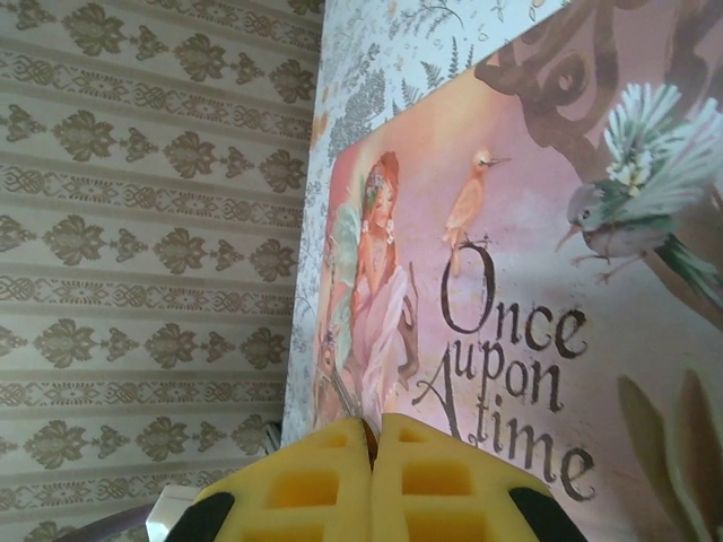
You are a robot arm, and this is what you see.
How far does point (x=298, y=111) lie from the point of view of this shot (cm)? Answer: 69.9 cm
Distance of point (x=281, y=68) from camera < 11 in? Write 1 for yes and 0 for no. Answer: 0
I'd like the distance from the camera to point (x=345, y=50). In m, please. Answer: 0.521 m
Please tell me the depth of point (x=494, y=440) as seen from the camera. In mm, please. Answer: 113 mm
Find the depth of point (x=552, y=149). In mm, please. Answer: 103 mm
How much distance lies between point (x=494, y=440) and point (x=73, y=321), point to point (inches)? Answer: 25.6 in
